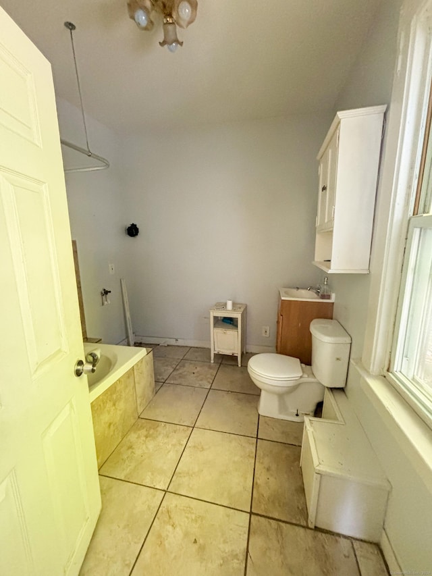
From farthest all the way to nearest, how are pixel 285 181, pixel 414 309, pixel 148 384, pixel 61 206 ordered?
1. pixel 285 181
2. pixel 148 384
3. pixel 414 309
4. pixel 61 206

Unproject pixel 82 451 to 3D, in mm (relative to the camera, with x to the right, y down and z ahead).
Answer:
(-557, 679, 952)

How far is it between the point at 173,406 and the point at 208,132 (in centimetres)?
272

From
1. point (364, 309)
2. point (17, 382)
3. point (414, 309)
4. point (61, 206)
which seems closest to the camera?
point (17, 382)

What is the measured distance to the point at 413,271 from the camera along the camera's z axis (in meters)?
1.00

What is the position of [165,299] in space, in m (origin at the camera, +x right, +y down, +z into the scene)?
(-0.66, 0.15, 2.97)

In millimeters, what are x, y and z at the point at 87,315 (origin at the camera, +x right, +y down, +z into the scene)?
(-1307, 281, 2328)

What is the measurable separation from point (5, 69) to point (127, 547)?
5.91 ft

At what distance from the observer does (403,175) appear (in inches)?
39.4

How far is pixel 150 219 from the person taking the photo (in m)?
2.78

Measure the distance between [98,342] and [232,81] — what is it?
2.56 m

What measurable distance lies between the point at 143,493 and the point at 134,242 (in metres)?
2.44

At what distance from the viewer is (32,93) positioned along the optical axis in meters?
0.71

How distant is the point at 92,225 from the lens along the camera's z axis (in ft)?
7.76

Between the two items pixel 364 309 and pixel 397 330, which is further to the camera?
pixel 364 309

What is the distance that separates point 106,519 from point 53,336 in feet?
3.42

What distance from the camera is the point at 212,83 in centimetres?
181

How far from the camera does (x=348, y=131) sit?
3.96ft

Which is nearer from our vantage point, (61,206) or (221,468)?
(61,206)

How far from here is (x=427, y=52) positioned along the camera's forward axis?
2.95 ft

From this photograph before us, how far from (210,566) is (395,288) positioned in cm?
146

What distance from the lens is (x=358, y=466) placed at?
1037mm

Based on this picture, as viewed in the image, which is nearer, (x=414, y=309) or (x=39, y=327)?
(x=39, y=327)
